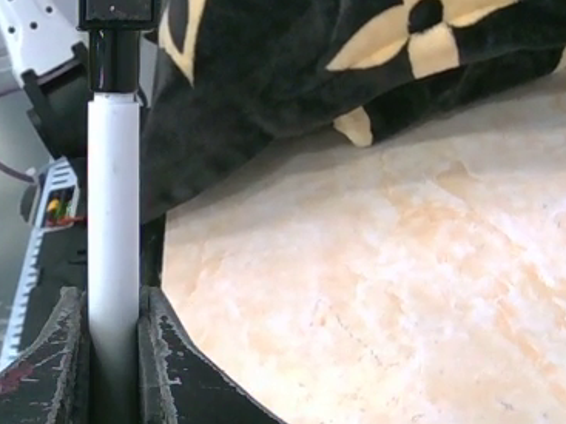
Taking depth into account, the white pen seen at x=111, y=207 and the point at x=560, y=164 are 50.4 cm apart.
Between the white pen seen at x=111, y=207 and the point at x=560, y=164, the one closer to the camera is the white pen seen at x=111, y=207.
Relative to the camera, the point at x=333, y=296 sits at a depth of 51.3 cm.
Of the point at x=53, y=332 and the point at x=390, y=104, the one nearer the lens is the point at x=53, y=332.
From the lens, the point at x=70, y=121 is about 51.6 cm away.
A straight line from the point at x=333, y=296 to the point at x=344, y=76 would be 17.0 cm long.
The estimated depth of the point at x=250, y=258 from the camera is 55.1 cm.
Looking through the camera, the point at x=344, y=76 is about 53.8 cm away.
